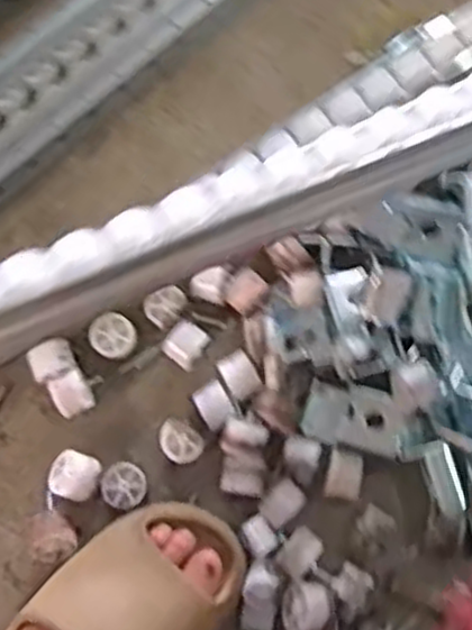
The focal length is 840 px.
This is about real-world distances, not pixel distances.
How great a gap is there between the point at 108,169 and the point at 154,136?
53mm

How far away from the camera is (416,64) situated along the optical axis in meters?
0.746

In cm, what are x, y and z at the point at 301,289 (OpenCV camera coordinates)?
(5.6, -2.3, 71.6)

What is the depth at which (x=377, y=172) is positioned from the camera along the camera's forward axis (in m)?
0.534

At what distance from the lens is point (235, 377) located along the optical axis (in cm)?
71.3

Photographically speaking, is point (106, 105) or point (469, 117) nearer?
point (469, 117)

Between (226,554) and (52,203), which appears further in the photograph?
(52,203)

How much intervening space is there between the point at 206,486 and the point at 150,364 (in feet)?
0.375

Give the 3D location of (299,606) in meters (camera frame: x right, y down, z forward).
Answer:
(0.048, 0.218, 0.647)

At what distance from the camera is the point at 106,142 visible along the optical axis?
2.579 feet

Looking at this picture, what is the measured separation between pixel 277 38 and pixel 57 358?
381mm

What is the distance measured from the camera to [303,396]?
697 mm

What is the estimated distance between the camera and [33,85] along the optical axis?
77.1cm

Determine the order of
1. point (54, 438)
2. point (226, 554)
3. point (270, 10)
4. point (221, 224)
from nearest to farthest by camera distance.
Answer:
1. point (221, 224)
2. point (226, 554)
3. point (54, 438)
4. point (270, 10)

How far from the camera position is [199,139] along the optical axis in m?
0.782

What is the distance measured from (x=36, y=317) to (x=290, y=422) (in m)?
0.237

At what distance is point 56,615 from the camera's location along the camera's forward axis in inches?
24.59

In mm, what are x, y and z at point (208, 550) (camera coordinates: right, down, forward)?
(-20, 178, 656)

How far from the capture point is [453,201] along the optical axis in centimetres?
73.0

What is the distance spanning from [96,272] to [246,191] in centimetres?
10.7

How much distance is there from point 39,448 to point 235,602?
0.207 metres

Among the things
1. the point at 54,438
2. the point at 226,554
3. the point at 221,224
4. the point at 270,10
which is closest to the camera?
the point at 221,224
